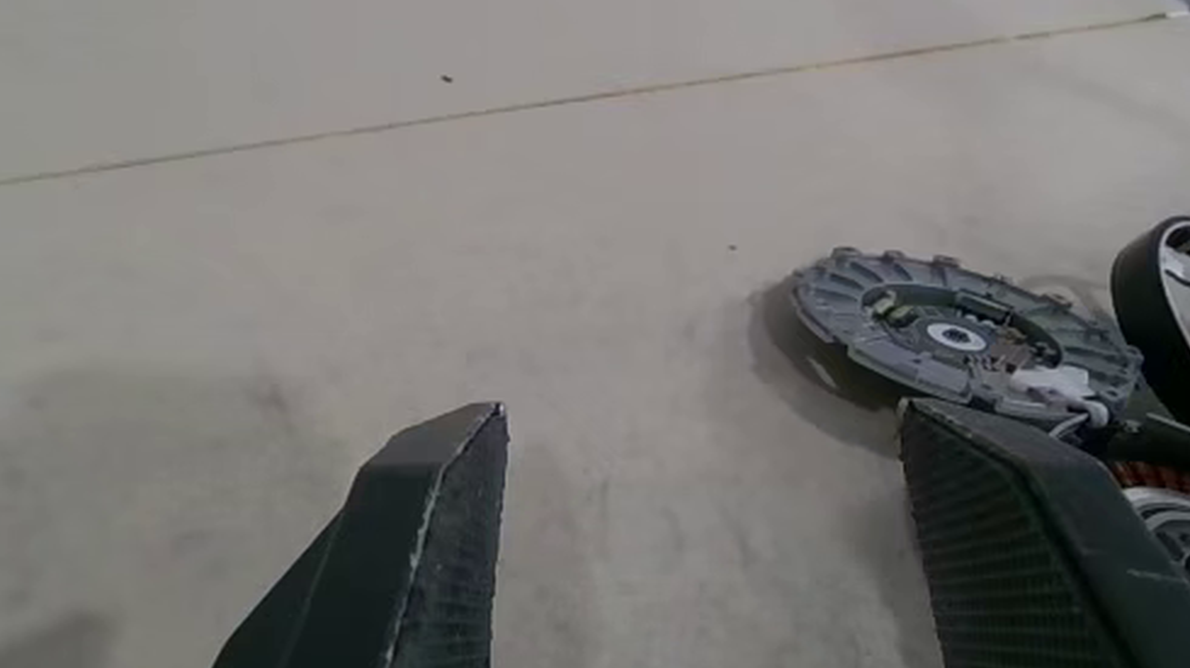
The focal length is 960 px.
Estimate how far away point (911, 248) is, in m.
0.293
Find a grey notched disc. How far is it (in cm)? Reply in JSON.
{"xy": [953, 334], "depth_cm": 24.4}
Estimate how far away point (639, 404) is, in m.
0.213
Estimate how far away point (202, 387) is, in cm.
18.7
